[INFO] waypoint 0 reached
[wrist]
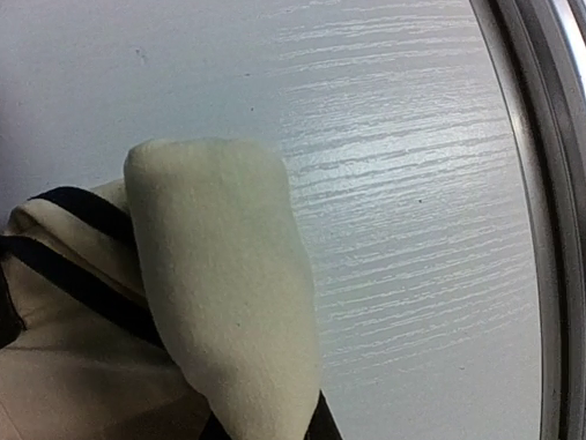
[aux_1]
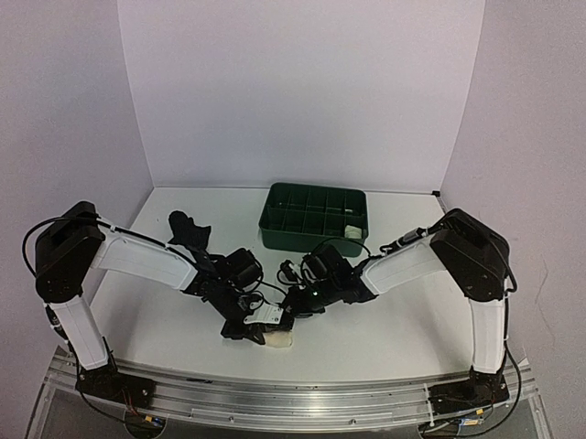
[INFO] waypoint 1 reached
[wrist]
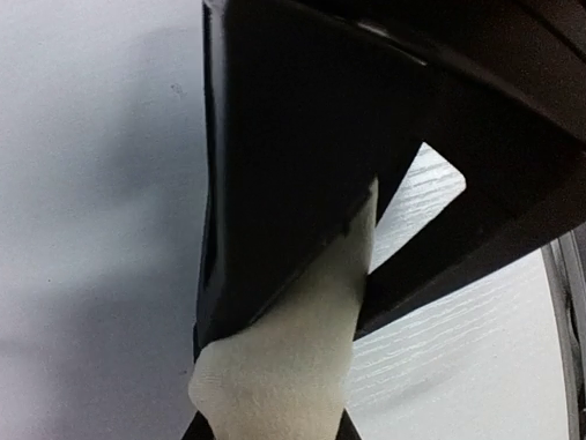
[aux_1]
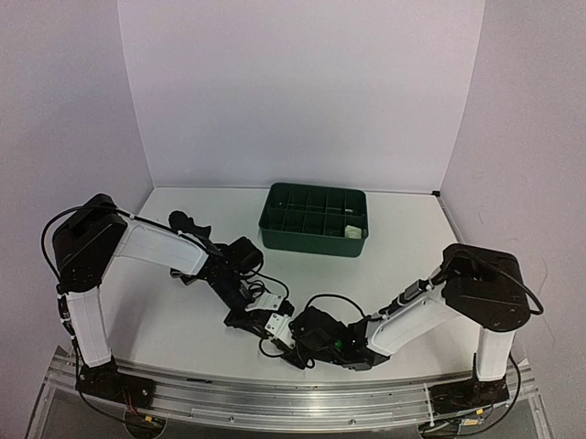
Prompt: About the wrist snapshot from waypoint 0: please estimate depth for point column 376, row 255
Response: 108 mm

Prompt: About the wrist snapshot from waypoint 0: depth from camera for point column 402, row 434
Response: 109 mm

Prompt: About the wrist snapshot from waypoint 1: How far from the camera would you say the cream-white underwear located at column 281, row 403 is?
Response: 64 mm

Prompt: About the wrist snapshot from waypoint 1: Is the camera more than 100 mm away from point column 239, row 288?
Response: no

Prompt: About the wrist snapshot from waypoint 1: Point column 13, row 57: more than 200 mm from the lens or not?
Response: no

